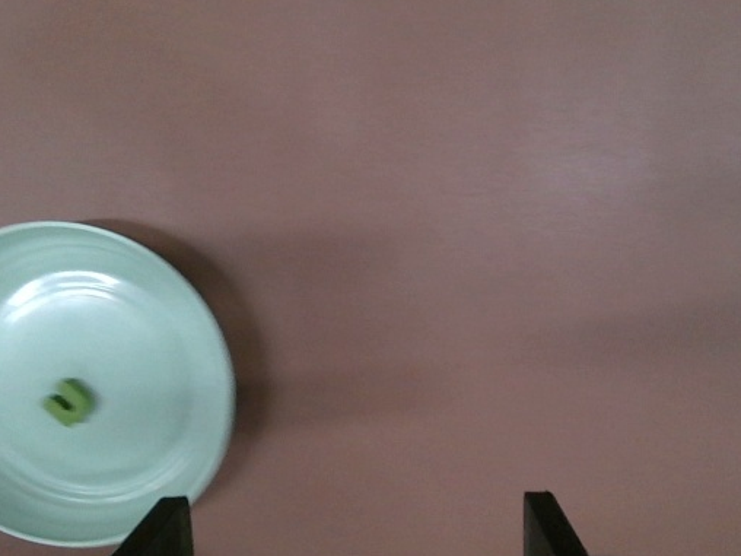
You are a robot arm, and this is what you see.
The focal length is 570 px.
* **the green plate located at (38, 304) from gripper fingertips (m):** 0.283
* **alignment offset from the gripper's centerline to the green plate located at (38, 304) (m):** left: 0.208 / up: 0.033
